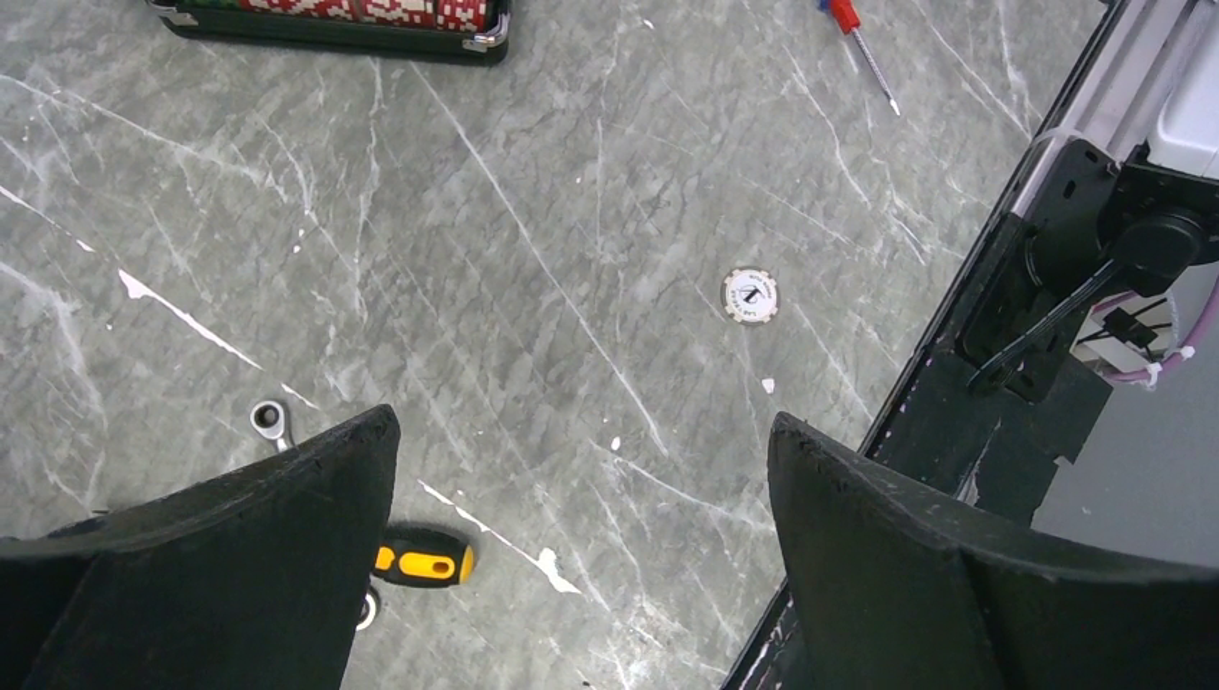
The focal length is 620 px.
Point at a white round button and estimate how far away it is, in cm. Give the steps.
Pixel: (752, 295)
Opposite edges: (722, 296), (778, 296)
Size in pixels = 778 − 722 = 56 px
Actual size ≈ 3.8 cm
Distance from the camera = focal length × actual size / size in pixels = 620 × 3.8 / 56 = 42.1 cm
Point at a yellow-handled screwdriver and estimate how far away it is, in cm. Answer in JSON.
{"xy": [420, 558], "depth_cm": 32.8}
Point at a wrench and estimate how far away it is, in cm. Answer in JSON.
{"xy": [270, 423], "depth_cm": 35.5}
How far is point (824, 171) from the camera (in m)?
0.43
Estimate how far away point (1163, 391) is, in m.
0.44
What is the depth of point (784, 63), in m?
0.44
